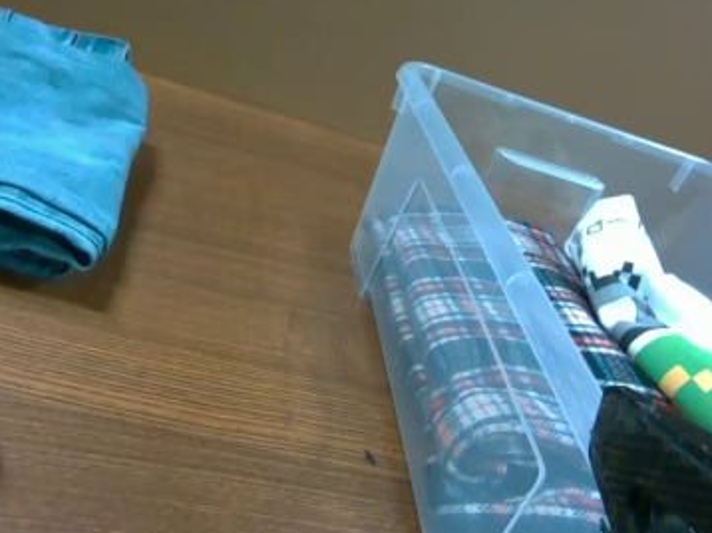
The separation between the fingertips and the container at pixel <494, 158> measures 0.387 m.
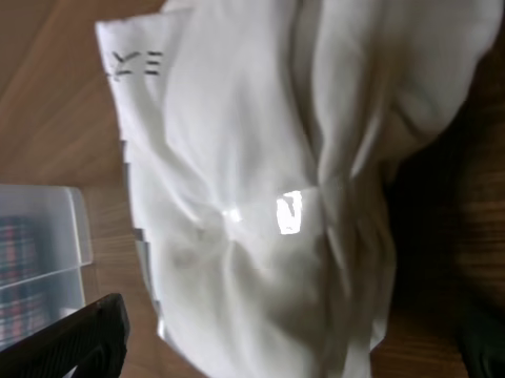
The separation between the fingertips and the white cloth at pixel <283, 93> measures 0.061 m.
